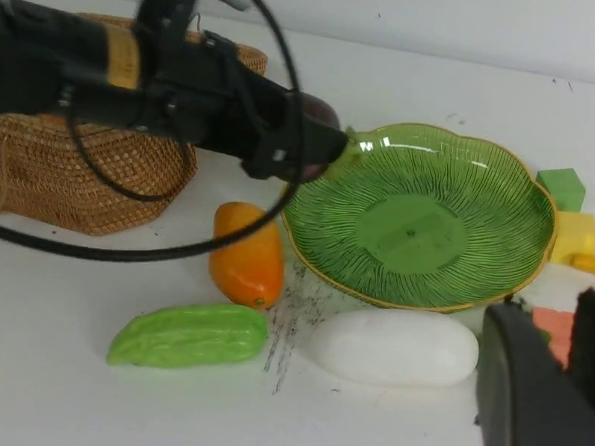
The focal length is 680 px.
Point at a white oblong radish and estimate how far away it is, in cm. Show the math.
Location: (385, 347)
Endpoints: (392, 309), (392, 385)
Size in pixels = 385 - 309 = 76 px
True size: about 5.8 cm
Depth = focal length * true size / size in pixels = 680 * 5.8 / 76 = 51.9 cm
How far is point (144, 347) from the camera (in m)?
0.539
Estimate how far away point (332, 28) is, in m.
0.969
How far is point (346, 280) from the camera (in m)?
0.607
